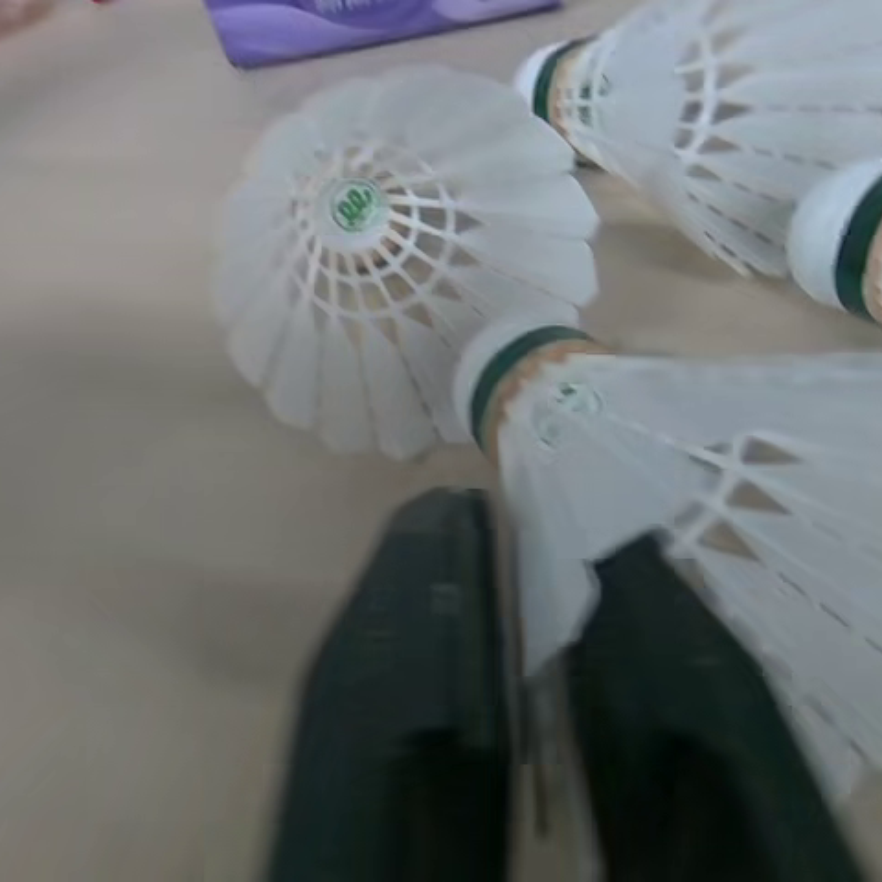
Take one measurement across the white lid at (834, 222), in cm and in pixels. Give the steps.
Physical size ≈ 2.2 cm
Opposite edges: (806, 290), (860, 163)
Size in pixels = √((860 - 806)² + (290 - 163)²) = 138 px
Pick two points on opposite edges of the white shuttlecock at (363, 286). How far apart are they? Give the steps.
Physical size ≈ 7.0 cm
Opposite edges: (265, 396), (527, 107)
Size in pixels = √((527 - 265)² + (396 - 107)²) = 390 px
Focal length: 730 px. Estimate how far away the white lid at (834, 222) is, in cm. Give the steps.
Distance from the camera = focal length × physical size / size in pixels = 730 × 2.2 / 138 = 11.6 cm
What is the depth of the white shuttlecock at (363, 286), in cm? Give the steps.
Distance from the camera = focal length × physical size / size in pixels = 730 × 7.0 / 390 = 13.1 cm
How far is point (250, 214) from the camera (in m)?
0.133
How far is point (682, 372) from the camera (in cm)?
9.2
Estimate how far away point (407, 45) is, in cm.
25.3
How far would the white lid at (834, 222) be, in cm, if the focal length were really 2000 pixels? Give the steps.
Distance from the camera = focal length × physical size / size in pixels = 2000 × 2.2 / 138 = 31.9 cm
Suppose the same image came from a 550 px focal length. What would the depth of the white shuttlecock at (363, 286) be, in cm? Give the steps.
Distance from the camera = focal length × physical size / size in pixels = 550 × 7.0 / 390 = 9.9 cm
